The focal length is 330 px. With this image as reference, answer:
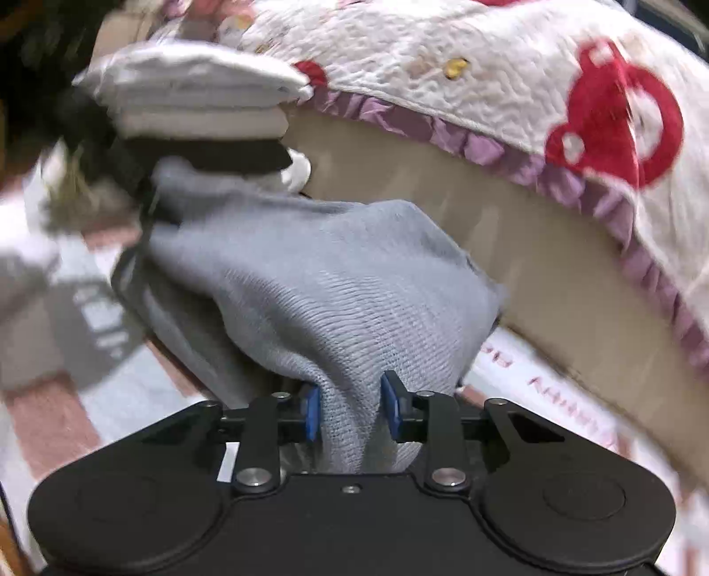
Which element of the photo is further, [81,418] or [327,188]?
[327,188]

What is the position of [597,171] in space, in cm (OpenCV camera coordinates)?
(29.0, -16.4, 29.4)

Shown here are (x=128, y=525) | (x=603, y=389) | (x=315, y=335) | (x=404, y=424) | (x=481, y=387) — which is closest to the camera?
(x=128, y=525)

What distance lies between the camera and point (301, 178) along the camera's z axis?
21.20 inches

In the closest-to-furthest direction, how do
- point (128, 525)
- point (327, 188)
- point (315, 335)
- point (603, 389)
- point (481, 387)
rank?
point (128, 525) < point (315, 335) < point (481, 387) < point (603, 389) < point (327, 188)

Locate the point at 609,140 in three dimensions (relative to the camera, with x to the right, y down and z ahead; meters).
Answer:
(0.311, -0.205, 0.277)

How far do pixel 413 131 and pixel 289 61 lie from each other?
31.8 cm

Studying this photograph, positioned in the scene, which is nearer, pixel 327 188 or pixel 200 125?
pixel 200 125

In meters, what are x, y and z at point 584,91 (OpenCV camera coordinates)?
(0.298, -0.281, 0.284)

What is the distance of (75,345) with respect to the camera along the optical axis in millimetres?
169

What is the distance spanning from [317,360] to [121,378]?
5.74 inches

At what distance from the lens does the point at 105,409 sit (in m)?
0.148

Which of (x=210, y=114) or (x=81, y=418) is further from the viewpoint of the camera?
(x=210, y=114)

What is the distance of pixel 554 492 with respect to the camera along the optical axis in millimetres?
47

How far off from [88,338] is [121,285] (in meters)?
0.053

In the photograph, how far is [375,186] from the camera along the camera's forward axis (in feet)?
1.675

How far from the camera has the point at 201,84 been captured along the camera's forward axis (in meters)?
0.272

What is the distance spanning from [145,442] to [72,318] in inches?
8.13

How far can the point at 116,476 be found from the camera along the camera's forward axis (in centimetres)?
4.7

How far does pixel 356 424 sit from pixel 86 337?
204 millimetres

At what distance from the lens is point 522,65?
12.58 inches

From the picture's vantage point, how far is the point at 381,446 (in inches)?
5.02

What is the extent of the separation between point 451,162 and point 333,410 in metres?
0.422
